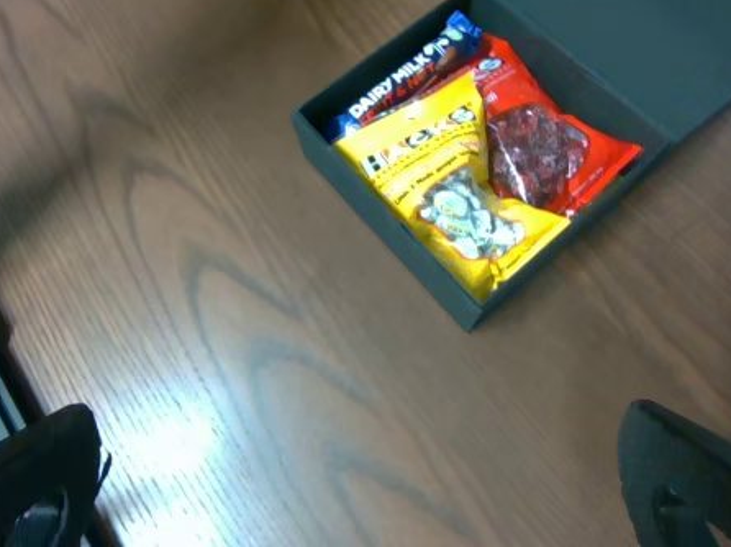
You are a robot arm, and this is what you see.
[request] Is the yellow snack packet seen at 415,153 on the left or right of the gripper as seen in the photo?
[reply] Right.
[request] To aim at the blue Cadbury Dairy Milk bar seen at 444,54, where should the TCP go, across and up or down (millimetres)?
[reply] Right: 70 millimeters, up: 38 millimeters.
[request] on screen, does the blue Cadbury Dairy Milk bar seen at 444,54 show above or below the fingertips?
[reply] Above.
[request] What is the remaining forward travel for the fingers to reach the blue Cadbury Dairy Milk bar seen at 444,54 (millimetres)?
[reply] 363 millimeters.
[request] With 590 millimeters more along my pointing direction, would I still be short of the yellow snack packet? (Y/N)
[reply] N.
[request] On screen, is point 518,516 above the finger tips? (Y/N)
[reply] N.
